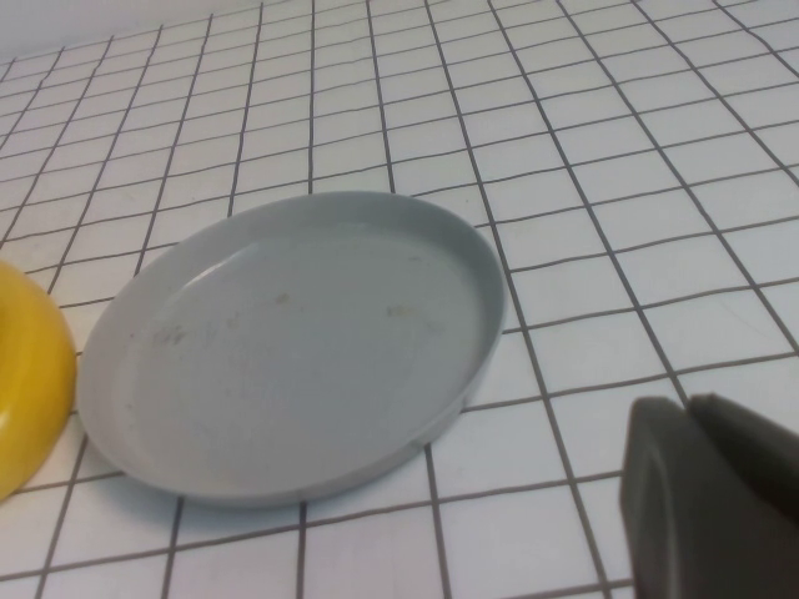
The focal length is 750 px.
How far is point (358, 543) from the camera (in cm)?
26.4
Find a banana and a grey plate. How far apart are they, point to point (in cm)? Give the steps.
Banana: pixel (38, 350), depth ≈ 32.5 cm
Grey plate: pixel (297, 346), depth ≈ 34.3 cm
Difference across the image ≈ 10.8 cm
Depth difference = 34.3 - 32.5 = 1.8 cm
Straight-line distance = √(difference across the image² + depth difference²) = √(10.8² + 1.8²) = 10.9 cm
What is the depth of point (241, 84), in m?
0.590
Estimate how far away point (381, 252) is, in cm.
38.2
